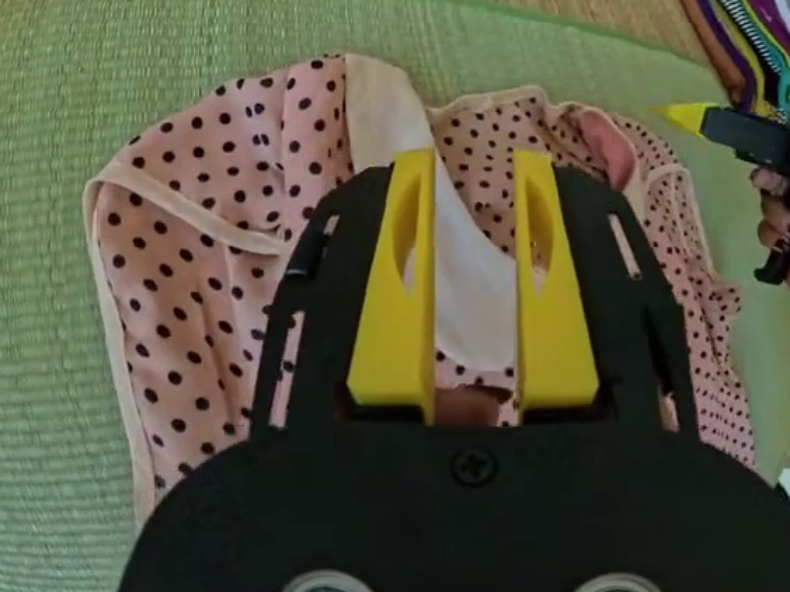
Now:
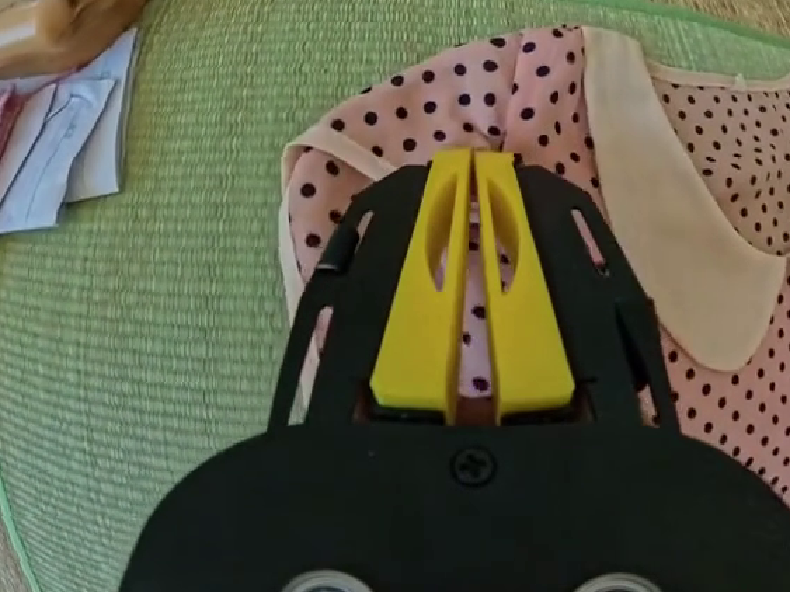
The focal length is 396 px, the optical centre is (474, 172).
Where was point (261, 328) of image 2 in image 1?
[46, 313]
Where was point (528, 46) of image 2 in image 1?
moved
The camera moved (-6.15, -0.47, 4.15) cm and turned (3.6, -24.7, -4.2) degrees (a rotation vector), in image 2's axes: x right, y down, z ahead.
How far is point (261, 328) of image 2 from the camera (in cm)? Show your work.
Match in image 1: (46, 313)
Lens distortion: too large to triangulate
Depth: about 17.6 cm
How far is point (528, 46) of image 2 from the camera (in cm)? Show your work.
Match in image 1: it moved, so can't triangulate
Depth: about 22.8 cm
